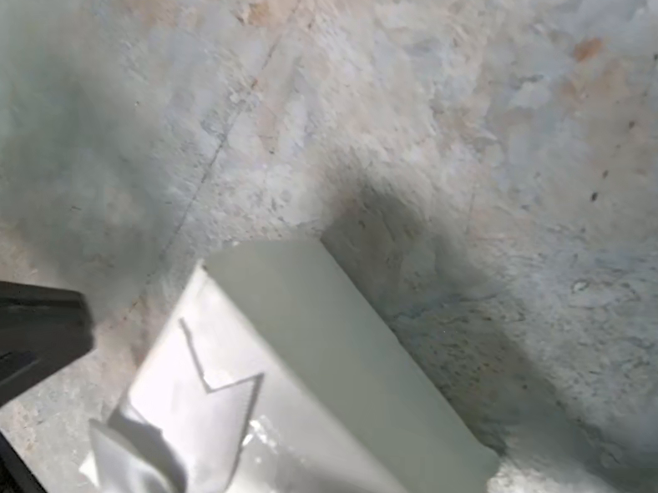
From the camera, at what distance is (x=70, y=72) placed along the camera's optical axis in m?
0.227

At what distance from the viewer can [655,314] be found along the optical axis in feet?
0.381

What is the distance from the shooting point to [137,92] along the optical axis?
20.3 centimetres

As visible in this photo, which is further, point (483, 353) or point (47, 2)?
point (47, 2)

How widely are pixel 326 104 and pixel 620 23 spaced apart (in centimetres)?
6.9

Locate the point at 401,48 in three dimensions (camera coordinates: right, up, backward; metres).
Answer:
(0.017, 0.045, -0.145)

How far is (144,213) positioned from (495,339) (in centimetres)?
13.0

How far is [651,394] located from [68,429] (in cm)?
22.1

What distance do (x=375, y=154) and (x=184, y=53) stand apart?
0.266 feet

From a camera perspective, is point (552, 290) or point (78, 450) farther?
point (78, 450)

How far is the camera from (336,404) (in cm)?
11.0

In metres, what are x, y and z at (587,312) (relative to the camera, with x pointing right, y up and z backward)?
(0.053, -0.013, -0.123)

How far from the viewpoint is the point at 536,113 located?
5.05 inches

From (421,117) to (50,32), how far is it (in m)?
0.176

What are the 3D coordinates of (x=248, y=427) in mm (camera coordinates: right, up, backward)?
(-17, -34, -112)

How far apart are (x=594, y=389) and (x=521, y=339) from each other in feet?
0.056

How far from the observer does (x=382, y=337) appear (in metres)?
0.143

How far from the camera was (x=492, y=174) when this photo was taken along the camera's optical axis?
13.3cm

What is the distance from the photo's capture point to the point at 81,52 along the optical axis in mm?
222

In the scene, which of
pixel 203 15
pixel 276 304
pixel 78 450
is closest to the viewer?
pixel 276 304

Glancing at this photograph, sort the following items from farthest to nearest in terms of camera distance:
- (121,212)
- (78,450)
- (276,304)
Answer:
(78,450), (121,212), (276,304)

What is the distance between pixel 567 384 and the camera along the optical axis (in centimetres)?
12.5

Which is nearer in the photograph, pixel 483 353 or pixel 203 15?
pixel 483 353
